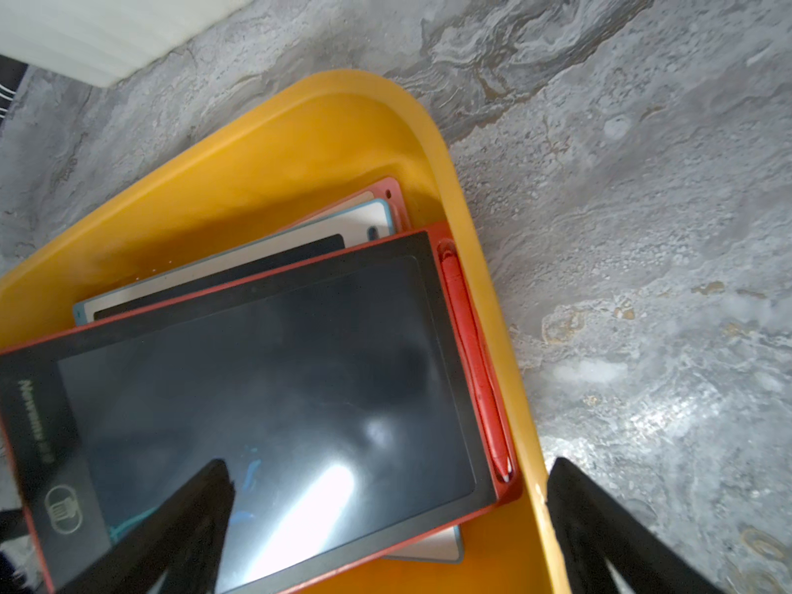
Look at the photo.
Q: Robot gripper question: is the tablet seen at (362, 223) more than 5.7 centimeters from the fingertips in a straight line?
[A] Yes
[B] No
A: [A]
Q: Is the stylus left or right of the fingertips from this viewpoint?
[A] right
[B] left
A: [A]
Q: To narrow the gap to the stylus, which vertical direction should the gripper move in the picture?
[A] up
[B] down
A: [A]
